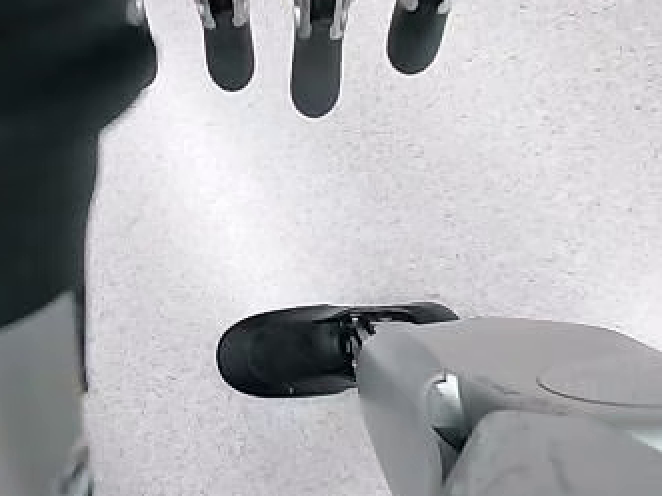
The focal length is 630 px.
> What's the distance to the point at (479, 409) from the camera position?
Roughly 20.8 cm from the viewpoint.
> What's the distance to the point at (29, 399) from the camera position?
Roughly 7.9 cm from the viewpoint.
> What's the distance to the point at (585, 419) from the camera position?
Roughly 17.7 cm from the viewpoint.
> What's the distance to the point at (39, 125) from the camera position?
Roughly 5.8 cm from the viewpoint.
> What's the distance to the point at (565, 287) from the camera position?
Roughly 55.4 cm from the viewpoint.
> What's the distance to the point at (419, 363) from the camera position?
Roughly 24.5 cm from the viewpoint.
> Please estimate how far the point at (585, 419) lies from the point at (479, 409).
They're about 3.6 cm apart.
